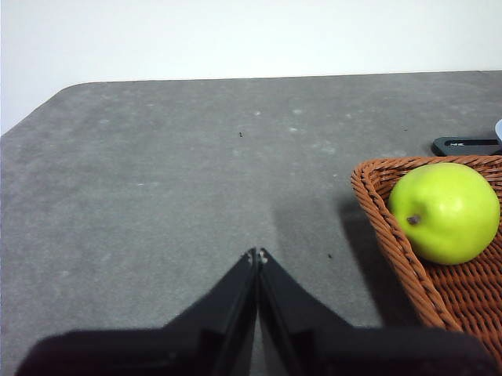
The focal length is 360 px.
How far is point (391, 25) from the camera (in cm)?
71.2
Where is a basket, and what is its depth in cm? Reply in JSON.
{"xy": [392, 234], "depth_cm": 22.2}
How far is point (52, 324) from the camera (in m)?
0.246
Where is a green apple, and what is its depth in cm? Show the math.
Pixel: (444, 212)
Edge pixels: (418, 167), (477, 255)
Span in the image = sqrt((477 - 418)^2 + (255 - 167)^2) = 106 px
Actual span: about 7.1 cm
Depth = focal length * actual span / span in the image = 360 * 7.1 / 106 = 24.1 cm
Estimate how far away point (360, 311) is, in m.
0.251
